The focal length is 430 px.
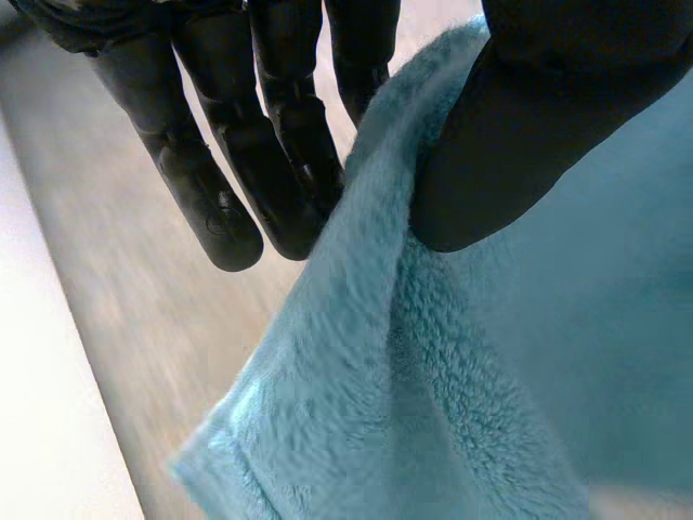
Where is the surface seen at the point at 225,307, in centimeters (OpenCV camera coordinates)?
(-20.3, 7.3, 70.8)

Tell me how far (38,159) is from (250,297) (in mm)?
652

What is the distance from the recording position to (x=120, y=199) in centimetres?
84.3

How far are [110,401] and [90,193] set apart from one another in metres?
0.435

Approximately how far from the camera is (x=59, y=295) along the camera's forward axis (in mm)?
772

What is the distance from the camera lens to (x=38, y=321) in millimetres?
694

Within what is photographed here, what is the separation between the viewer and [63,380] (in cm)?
65.4

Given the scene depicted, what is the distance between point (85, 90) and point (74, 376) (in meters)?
0.688

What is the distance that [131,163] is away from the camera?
0.870 meters

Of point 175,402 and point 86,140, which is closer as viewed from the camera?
point 175,402

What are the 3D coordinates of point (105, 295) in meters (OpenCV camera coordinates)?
(-0.442, 0.058, 0.771)

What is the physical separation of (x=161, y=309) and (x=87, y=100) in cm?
58.7

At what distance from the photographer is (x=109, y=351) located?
0.729 metres

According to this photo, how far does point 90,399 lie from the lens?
0.669 m

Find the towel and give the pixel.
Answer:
(433, 391)

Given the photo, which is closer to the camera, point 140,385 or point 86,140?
point 140,385

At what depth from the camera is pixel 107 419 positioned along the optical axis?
26.31 inches
